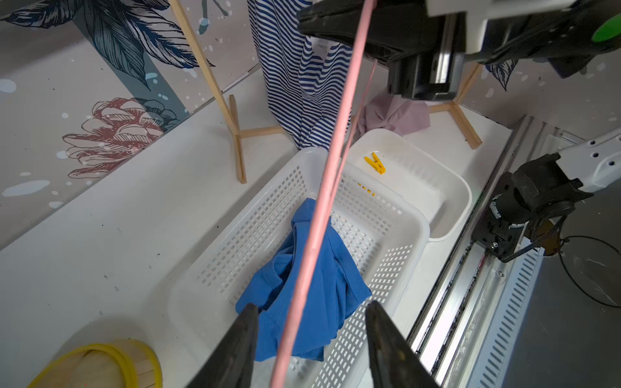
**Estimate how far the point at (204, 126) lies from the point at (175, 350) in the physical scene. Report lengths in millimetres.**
Roughly 480mm.

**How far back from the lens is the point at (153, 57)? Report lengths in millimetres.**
Roughly 532mm.

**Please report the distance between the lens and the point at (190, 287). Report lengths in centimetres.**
Roughly 32.5cm.

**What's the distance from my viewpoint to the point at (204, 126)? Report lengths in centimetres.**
Roughly 59.9cm.

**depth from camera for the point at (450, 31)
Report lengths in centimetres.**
Roughly 12.7cm.

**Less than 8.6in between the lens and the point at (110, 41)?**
No.

